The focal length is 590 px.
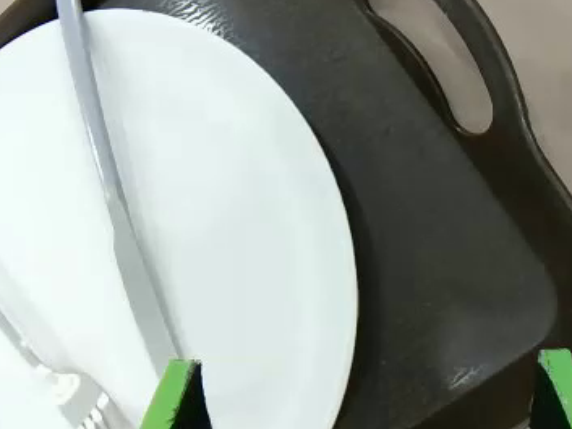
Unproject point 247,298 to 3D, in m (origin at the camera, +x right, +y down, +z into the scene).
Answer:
(-0.016, 0.033, 0.233)

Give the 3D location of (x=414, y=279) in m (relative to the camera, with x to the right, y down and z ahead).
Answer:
(0.051, 0.026, 0.231)

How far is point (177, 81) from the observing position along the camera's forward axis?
244 millimetres

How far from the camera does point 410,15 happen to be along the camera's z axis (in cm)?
24.5

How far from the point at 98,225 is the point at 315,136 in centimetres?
10.8

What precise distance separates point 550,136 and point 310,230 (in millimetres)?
107

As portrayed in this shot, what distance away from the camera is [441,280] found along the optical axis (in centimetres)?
22.8

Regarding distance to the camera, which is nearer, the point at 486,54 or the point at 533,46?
the point at 486,54

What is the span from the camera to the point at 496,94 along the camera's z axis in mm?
205

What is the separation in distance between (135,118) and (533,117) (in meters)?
0.170

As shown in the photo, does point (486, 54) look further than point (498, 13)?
No

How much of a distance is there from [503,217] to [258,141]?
10.2 centimetres

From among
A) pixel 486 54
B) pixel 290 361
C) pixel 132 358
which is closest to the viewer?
pixel 486 54

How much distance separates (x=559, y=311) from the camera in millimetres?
213

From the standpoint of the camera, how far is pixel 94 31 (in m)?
0.255

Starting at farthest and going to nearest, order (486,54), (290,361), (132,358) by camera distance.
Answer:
(132,358)
(290,361)
(486,54)

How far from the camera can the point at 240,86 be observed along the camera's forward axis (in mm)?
235

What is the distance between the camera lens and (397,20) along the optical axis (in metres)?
0.245

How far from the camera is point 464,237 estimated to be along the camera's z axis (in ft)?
0.742

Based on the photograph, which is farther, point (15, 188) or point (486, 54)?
point (15, 188)

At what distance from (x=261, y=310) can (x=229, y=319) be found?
0.050 ft

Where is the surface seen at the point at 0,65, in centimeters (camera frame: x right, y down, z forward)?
(-14.5, -7.3, 26.8)

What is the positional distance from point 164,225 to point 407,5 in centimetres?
14.2
